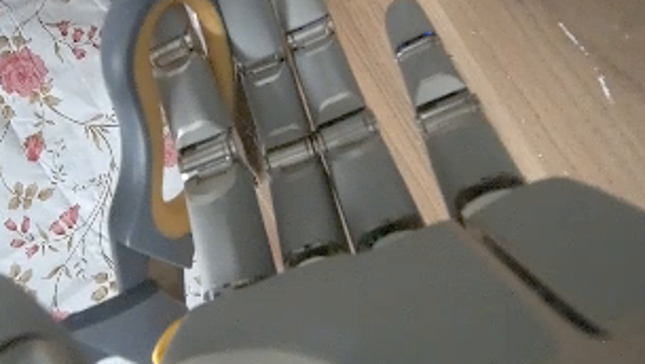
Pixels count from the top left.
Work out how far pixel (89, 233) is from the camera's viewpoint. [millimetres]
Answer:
The depth is 723 millimetres.
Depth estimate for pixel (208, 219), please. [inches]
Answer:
Estimated at 3.9 inches.
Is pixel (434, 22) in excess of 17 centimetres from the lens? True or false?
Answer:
True.
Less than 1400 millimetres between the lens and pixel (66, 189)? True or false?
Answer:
True.
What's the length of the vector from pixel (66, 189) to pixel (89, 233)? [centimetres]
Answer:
The distance is about 8.0 centimetres.
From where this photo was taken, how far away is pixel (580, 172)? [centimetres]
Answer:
Its depth is about 23.2 centimetres.
